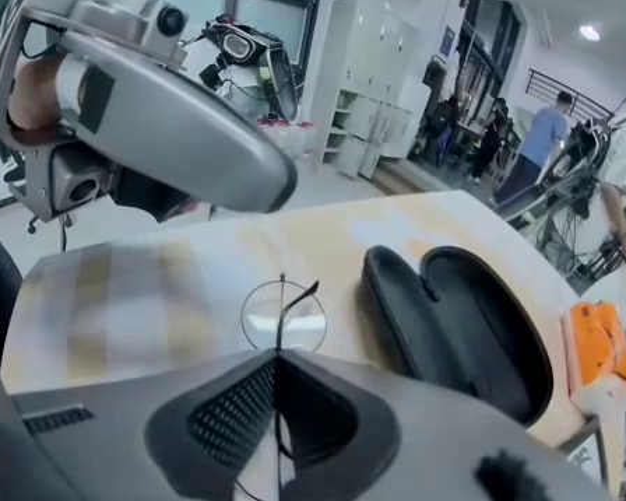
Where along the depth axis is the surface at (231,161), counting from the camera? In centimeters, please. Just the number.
6.5

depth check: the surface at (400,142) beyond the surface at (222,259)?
Yes

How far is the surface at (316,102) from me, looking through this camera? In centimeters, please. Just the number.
201.7

